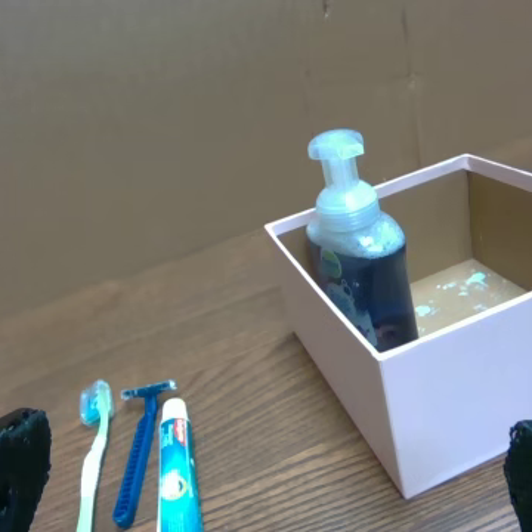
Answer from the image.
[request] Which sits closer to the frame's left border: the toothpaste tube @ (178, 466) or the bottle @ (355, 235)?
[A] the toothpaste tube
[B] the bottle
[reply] [A] the toothpaste tube
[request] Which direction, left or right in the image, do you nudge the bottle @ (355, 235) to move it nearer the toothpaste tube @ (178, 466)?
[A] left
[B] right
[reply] [A] left
